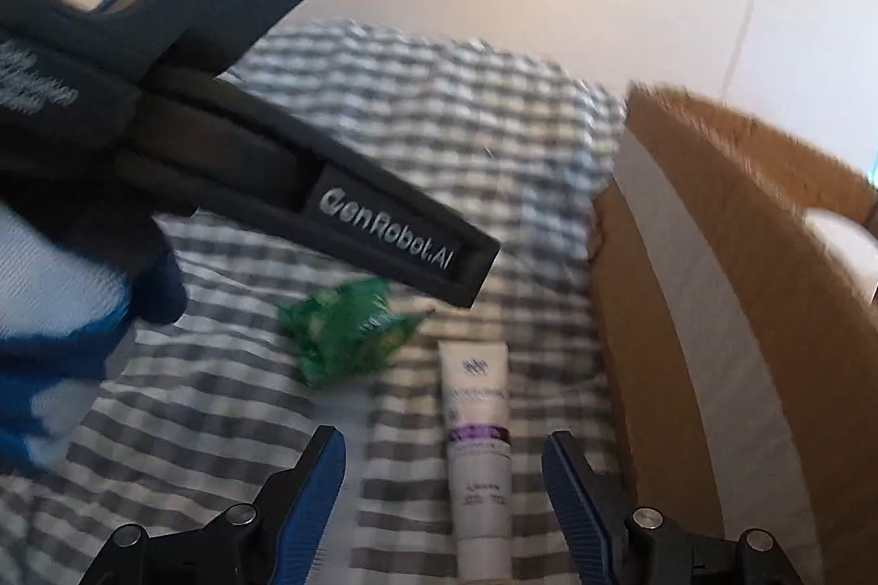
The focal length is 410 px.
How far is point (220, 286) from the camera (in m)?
0.21
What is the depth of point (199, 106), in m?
0.05
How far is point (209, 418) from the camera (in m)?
0.16
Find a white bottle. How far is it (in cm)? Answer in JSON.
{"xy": [472, 367], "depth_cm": 18.9}
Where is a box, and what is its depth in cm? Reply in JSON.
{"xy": [724, 307], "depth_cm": 9.8}
